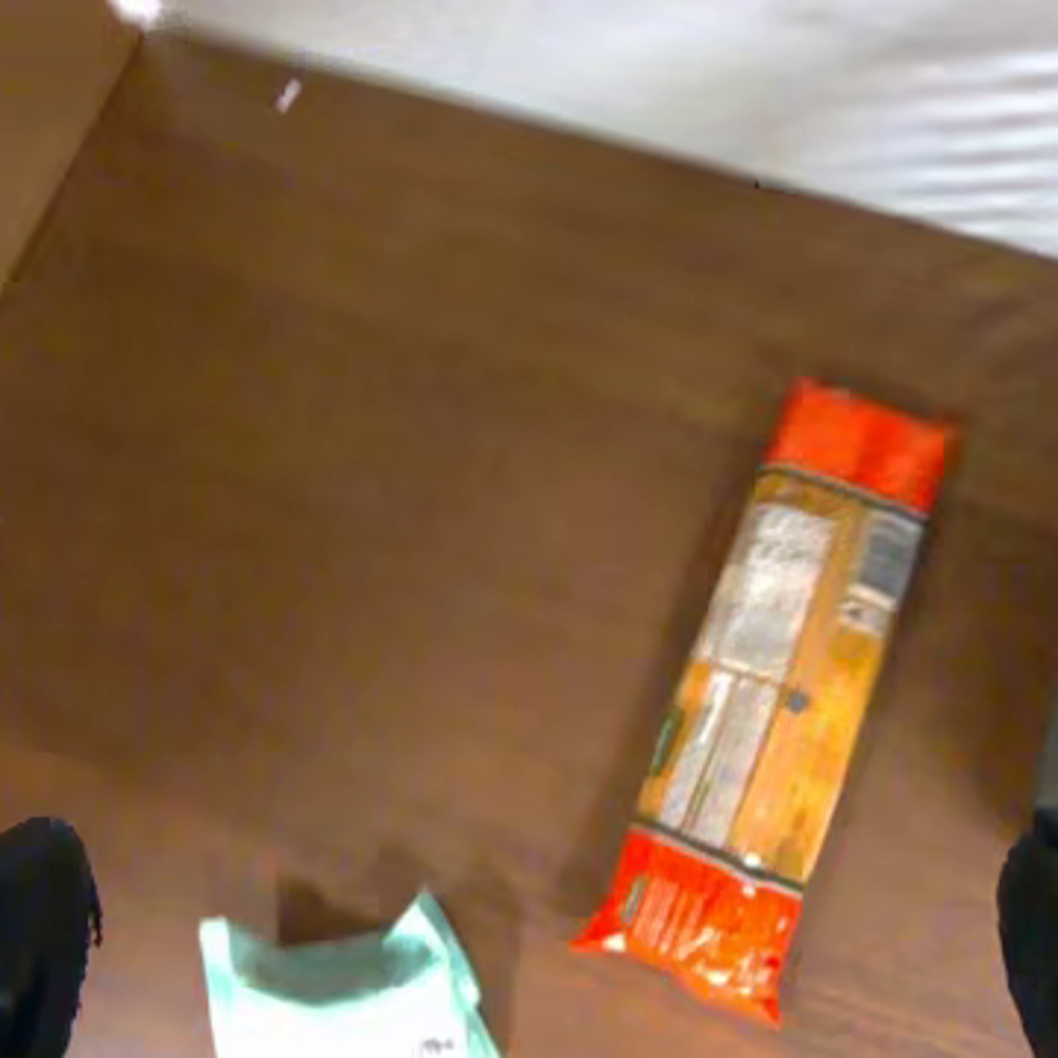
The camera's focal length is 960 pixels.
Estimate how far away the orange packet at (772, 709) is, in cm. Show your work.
Physical span ≈ 27.9 cm
Edges: (678, 977), (879, 406)
Span in pixels = √((879 - 678)² + (977 - 406)²) = 605 px
Depth = focal length · physical span / span in pixels = 960 · 27.9 / 605 = 44.3 cm
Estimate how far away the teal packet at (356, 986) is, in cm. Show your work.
Physical span ≈ 11.5 cm
Edges: (211, 1006), (470, 972)
Span in pixels = √((470 - 211)² + (1006 - 972)²) = 261 px
Depth = focal length · physical span / span in pixels = 960 · 11.5 / 261 = 42.3 cm
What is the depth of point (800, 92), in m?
0.468
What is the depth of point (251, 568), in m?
0.493
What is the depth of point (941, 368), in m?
0.503
